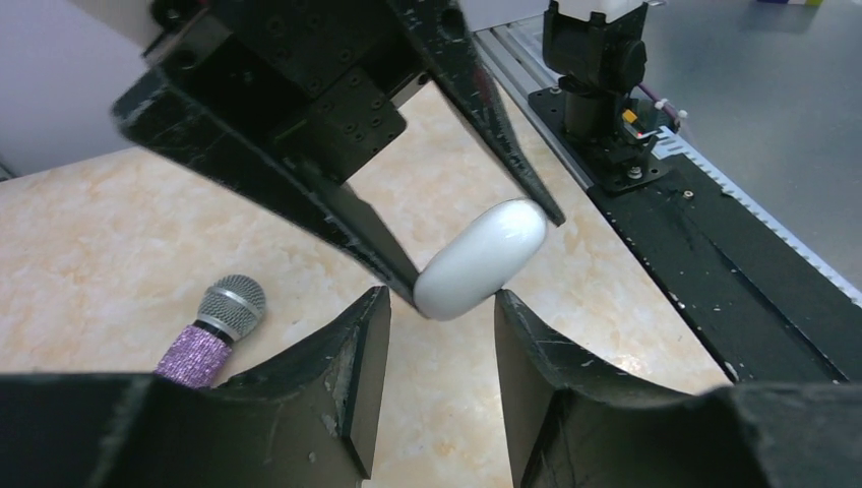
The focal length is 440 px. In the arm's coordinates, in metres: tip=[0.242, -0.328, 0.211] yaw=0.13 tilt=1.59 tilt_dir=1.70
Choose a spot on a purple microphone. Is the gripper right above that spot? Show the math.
Purple microphone: pixel (208, 336)
Spot straight below the gripper: (489, 463)
Gap right in the image ≈ -0.207 m
Gap up in the image ≈ 0.088 m
Image right, in the arm's axes = (cos(yaw), sin(yaw)) = (cos(0.13), sin(0.13)) = (0.992, 0.130)
Image up, in the arm's axes = (-sin(yaw), cos(yaw)) = (-0.130, 0.992)
Move = gap right × image right + gap up × image up = -0.207 × (0.992, 0.130) + 0.088 × (-0.130, 0.992) = (-0.217, 0.060) m
Goal = tip + move = (0.242, -0.328) + (-0.217, 0.060) = (0.025, -0.268) m
Length of the move = √((-0.217)² + 0.060²) = 0.225 m
Lined up (within 0.02 m)? 0.225 ≥ 0.02, so no
